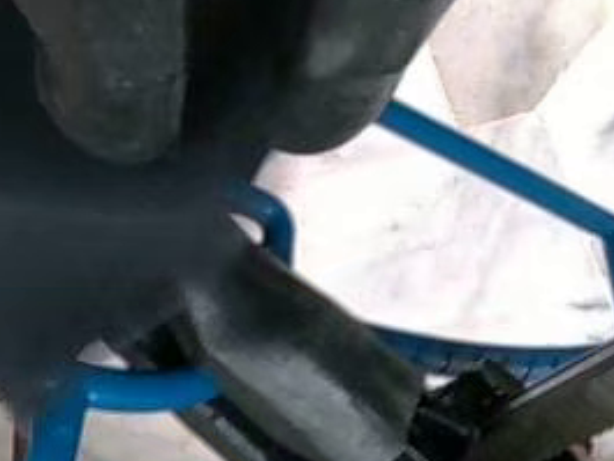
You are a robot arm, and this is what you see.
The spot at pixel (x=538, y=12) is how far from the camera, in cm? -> 96.4 cm, roughly.
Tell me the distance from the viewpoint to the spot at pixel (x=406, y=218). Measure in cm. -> It's roughly 113.1 cm from the lens.
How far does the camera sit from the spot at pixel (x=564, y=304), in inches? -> Somewhere near 48.8 in.
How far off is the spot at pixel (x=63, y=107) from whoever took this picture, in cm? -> 8.0 cm.
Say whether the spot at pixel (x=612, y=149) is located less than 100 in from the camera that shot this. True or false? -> True
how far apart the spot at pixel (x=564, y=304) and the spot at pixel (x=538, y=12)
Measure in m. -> I'd say 0.425 m.
